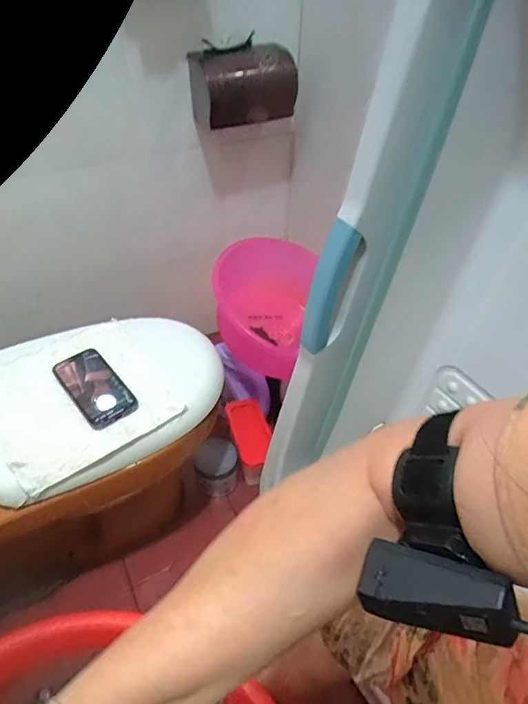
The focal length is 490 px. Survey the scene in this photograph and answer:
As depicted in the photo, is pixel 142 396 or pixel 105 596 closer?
pixel 142 396

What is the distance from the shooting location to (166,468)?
848 mm

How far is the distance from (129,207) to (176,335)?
0.53m

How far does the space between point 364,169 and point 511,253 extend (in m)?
0.33

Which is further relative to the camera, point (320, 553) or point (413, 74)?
point (413, 74)

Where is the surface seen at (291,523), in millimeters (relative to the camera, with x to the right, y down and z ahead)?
(16, 97, 275)

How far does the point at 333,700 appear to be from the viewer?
80.7 centimetres

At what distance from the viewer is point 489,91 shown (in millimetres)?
602

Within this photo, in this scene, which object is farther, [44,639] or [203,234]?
[203,234]

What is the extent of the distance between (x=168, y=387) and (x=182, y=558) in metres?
0.39

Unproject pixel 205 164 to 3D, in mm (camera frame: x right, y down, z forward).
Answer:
(-143, -455, 1189)

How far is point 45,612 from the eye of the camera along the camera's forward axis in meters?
0.93

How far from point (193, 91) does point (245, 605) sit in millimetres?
1082

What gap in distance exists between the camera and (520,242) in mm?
763

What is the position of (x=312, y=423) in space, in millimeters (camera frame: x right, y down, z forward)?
(83, 123, 841)

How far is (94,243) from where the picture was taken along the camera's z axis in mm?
1292

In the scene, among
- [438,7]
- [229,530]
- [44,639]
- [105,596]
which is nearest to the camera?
[229,530]

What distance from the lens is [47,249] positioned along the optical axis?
1.25m

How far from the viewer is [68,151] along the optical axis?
1149 millimetres

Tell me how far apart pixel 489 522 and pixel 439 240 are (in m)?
0.73

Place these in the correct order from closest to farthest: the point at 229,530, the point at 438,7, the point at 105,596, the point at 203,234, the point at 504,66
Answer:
the point at 229,530
the point at 438,7
the point at 504,66
the point at 105,596
the point at 203,234

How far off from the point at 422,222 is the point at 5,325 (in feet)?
3.35

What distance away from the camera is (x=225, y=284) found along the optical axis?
3.777 ft
